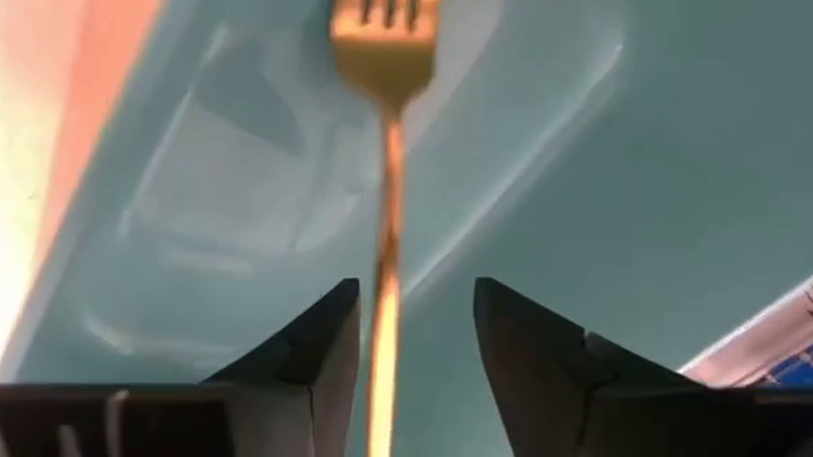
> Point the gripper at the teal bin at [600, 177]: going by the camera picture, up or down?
Up.
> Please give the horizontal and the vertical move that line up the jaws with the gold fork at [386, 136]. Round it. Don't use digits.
Left by one centimetre and up by three centimetres.
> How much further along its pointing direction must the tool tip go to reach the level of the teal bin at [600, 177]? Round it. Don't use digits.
Four centimetres.
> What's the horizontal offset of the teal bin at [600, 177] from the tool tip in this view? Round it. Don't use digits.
Right by six centimetres.
